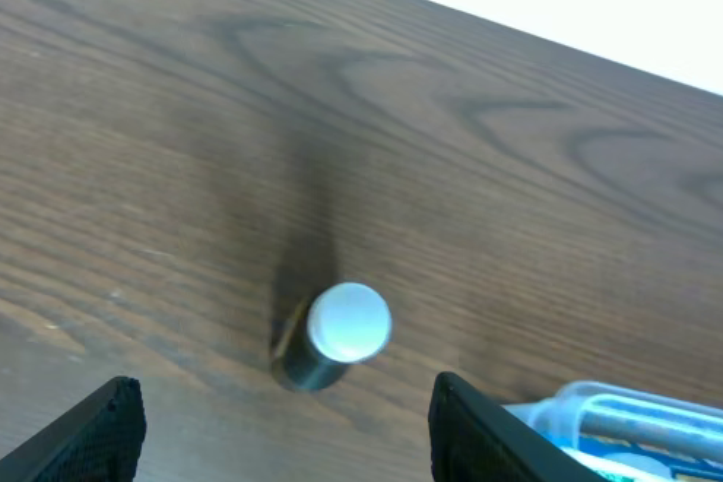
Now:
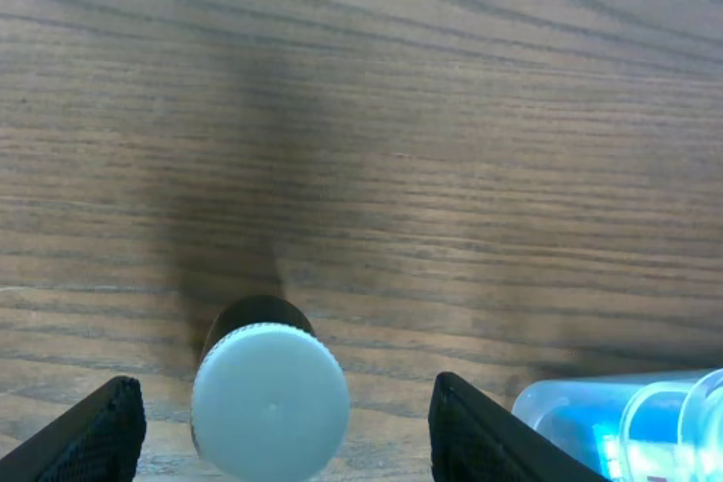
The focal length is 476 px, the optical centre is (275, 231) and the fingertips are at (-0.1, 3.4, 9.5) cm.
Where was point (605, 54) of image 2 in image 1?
[588, 203]
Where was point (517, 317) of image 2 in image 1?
[489, 363]
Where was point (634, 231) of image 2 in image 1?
[583, 327]
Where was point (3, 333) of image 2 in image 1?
[156, 281]
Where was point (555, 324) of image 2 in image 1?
[513, 375]
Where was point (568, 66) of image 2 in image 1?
[560, 205]
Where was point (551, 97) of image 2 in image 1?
[544, 223]
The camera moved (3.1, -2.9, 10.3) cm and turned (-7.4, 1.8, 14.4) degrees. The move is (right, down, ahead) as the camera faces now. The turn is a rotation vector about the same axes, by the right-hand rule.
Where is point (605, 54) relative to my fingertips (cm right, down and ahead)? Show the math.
Same point in image 1: (588, 203)
Lens distortion: small
With the camera's turn undone = (588, 203) rotated by (7.4, -1.8, -14.4) degrees = (551, 66)
Parallax in x = 551 - 605 = -54 px
Pixels from centre = 551 - 275 = 276 px
Depth = (focal length · move right - pixels from centre · move ahead) / parallax = (476 · 3.1 - 276 · 10.3) / (-54) = (1475.6 - 2842.8) / (-54) = -1367.2 / (-54) = 25.3 cm
Right of the camera ≈ 17.8 cm
Down from the camera ≈ -9.5 cm
From the fingertips = (right, down, depth) - fingertips = (17.8, -9.5, 25.3) - (-0.1, 3.4, 9.5) = (17.9, -12.9, 15.8) cm
Between the fingers? no
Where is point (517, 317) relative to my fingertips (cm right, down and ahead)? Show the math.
Same point in image 1: (489, 363)
Lens distortion: small
With the camera's turn undone = (489, 363) rotated by (7.4, -1.8, -14.4) degrees = (485, 245)
Parallax in y = 245 - 317 = -72 px
Pixels from centre = 245 - 231 = 14 px
Depth = (focal length · move down - pixels from centre · move ahead) / parallax = (476 · (-2.9) - 14 · 10.3) / (-72) = (-1380.4 - 144.2) / (-72) = -1524.6 / (-72) = 21.2 cm
Right of the camera = (x - centre x) · depth / focal length = (517 - 275) · 21.2 / 476 = 10.8 cm
Down from the camera = (y - centre y) · depth / focal length = (317 - 231) · 21.2 / 476 = 3.8 cm
From the fingertips = (right, down, depth) - fingertips = (10.8, 3.8, 21.2) - (-0.1, 3.4, 9.5) = (10.9, 0.4, 11.7) cm
Between the fingers? no
